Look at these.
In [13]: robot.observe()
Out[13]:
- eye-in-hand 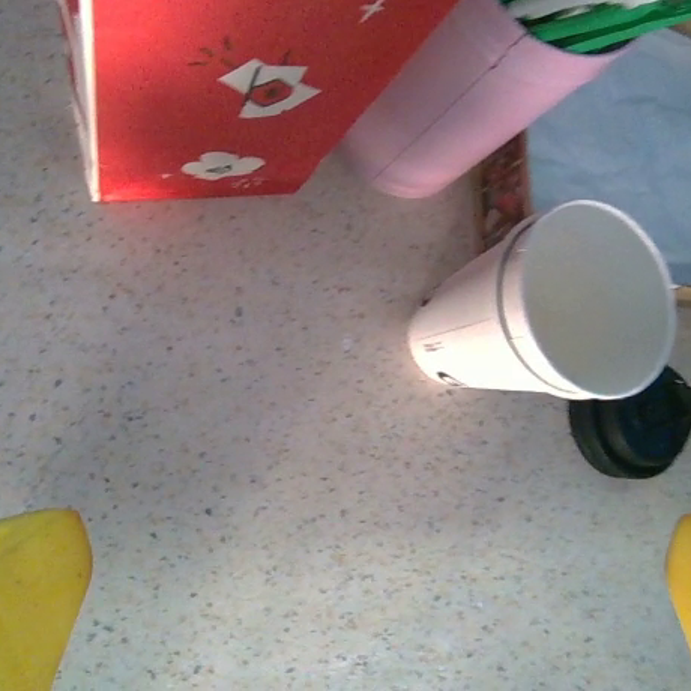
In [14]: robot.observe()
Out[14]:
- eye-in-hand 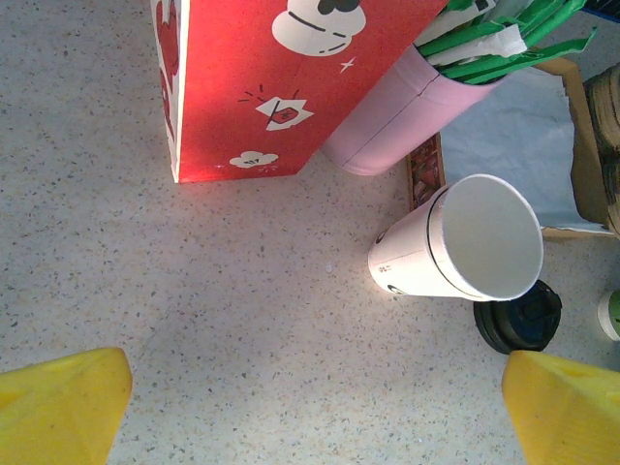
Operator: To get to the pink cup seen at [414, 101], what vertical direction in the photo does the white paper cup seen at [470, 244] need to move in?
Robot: up
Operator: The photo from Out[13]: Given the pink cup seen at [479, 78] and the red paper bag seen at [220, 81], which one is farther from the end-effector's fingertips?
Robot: the pink cup
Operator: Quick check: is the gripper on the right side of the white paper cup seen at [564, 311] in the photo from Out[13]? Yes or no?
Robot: no
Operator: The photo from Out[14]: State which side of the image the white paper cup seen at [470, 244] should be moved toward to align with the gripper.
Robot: left
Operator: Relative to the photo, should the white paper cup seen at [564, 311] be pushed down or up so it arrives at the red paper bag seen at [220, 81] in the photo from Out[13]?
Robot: up
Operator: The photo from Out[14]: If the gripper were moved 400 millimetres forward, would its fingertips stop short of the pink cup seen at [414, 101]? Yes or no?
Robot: no
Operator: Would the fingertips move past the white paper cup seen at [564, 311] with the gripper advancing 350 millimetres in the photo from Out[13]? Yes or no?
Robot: yes
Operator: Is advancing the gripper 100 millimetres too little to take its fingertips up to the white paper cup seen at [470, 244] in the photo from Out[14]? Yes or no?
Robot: yes
